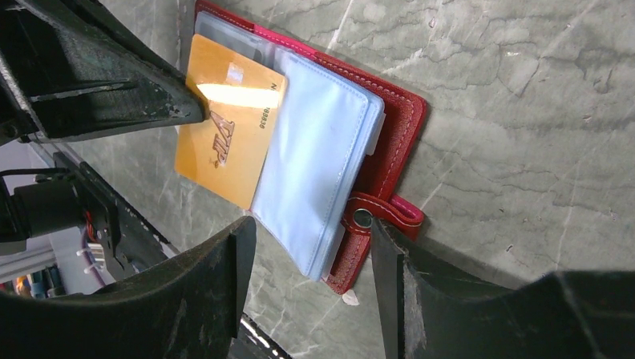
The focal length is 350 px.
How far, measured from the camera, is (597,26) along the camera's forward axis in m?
0.093

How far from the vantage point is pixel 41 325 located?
0.143 ft

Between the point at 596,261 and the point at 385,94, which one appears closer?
the point at 596,261

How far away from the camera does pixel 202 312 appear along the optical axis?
0.088 meters

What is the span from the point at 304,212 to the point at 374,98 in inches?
2.53

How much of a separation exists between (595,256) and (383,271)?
6.5cm

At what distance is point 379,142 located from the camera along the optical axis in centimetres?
14.2

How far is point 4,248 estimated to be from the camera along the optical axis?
14.60 inches

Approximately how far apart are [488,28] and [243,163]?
12.9 cm

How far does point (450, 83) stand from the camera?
12.3 cm

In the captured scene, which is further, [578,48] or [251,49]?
[251,49]

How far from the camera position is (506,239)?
0.120 m

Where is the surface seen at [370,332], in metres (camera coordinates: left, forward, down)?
(-0.027, 0.174, 0.077)

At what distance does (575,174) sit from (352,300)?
0.377 feet

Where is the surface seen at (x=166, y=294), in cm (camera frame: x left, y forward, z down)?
(3.1, 7.2, 2.4)

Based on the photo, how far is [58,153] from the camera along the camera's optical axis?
1.642ft

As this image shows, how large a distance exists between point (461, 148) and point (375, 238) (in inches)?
1.80

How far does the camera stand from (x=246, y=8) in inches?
7.31

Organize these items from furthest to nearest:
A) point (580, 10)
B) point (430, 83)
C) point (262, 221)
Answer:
1. point (262, 221)
2. point (430, 83)
3. point (580, 10)

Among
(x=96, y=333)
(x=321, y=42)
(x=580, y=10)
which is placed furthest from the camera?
(x=321, y=42)

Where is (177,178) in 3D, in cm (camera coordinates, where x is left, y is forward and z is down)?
(11.1, 28.0, -0.1)

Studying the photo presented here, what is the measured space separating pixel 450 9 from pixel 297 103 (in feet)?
0.238
